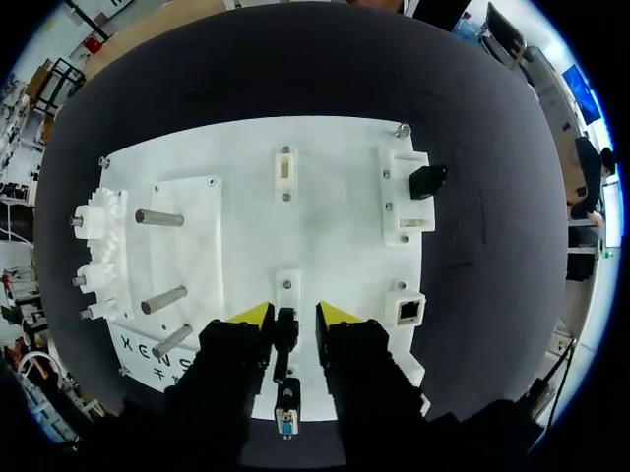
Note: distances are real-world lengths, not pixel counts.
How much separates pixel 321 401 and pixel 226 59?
1.076ft

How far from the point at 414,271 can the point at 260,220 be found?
11.2cm

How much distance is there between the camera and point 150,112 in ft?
0.474

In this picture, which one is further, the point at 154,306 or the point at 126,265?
the point at 126,265

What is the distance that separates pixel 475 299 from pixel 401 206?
0.445 ft

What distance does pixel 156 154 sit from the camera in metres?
0.135

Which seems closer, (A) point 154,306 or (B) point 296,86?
(A) point 154,306

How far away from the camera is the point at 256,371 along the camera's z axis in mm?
66

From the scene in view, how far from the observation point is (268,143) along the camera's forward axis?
13.4 cm

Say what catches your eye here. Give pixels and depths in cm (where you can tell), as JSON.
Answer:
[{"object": "white slot block", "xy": [287, 283], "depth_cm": 13.0}, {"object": "multi-pin connector", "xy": [286, 420]}, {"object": "Ethernet socket", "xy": [409, 311], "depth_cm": 11.4}, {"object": "small black plug", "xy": [286, 333], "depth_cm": 8.8}]

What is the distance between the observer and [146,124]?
0.144m

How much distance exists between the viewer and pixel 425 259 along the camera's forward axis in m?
0.140

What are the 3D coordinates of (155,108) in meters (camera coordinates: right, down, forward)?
(-0.151, -0.124, 0.145)

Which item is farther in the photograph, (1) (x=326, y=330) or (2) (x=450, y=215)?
(2) (x=450, y=215)

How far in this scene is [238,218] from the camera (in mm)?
133

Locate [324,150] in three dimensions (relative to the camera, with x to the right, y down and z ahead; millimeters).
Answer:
(14, -53, 133)

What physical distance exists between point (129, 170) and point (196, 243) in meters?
0.108

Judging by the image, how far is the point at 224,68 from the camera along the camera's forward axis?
145 millimetres
